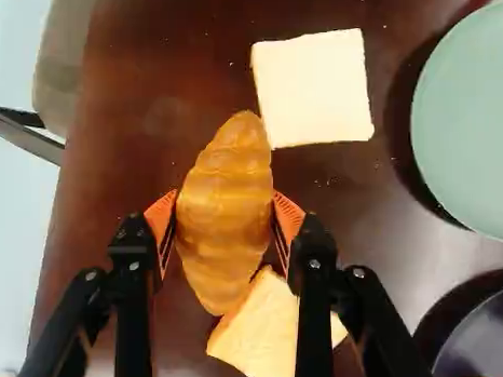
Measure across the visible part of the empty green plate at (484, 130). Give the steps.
True size ≈ 23.6 cm
Edge pixels: (484, 7), (484, 234)
Size in pixels = 234 − 7 = 227 px
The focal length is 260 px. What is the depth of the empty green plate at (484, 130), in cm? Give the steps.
Depth = focal length × true size ÷ size in pixels = 260 × 23.6 ÷ 227 = 27.0 cm
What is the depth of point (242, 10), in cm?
27.9
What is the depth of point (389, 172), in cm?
28.1
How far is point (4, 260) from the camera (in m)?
1.057
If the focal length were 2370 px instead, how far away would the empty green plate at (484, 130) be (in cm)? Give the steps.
Depth = focal length × true size ÷ size in pixels = 2370 × 23.6 ÷ 227 = 246.4 cm
